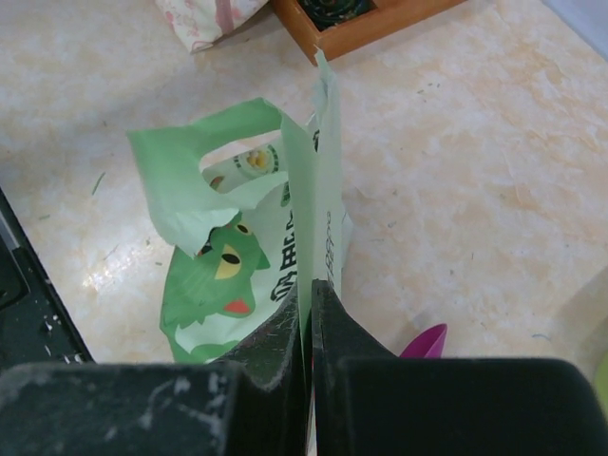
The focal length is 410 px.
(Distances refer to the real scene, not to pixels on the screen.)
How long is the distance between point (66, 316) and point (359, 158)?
33.6 cm

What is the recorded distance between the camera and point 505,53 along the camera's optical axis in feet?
1.714

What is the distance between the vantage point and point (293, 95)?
48.6 cm

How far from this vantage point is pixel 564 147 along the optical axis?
477mm

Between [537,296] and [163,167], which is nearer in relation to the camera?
[163,167]

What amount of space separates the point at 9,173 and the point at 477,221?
1.635 ft

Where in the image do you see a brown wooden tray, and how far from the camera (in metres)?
(369, 25), 0.482 metres

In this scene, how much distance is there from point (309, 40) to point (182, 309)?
352mm

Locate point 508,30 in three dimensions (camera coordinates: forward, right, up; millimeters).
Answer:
(536, 276, 265)

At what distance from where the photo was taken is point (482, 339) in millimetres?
397

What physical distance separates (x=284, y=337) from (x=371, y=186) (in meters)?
0.373

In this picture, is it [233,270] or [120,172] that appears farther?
[120,172]

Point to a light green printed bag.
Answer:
(236, 246)

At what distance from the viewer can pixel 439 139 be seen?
1.555ft

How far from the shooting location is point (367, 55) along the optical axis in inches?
20.09

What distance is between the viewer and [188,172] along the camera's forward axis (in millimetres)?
241

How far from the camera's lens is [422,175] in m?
0.457

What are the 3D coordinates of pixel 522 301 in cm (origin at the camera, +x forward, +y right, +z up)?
(41.2, 22.7, -7.6)

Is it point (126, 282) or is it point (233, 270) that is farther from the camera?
point (126, 282)
